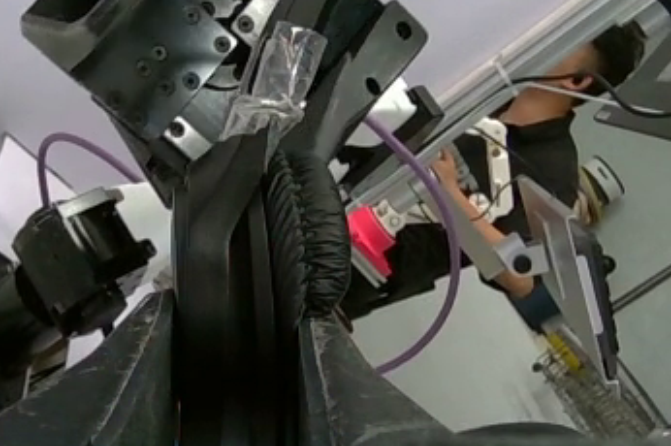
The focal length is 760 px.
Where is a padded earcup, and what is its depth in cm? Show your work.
Location: (311, 251)
Edge pixels: (270, 240), (347, 230)
Size in the image = sqrt((347 - 270)^2 + (240 - 230)^2) = 78 px
Physical size ≈ 1.5 cm
Distance = focal length * physical size / size in the image = 760 * 1.5 / 78 = 14.6 cm
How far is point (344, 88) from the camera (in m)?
0.25
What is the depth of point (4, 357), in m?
0.56
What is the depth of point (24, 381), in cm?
57.8
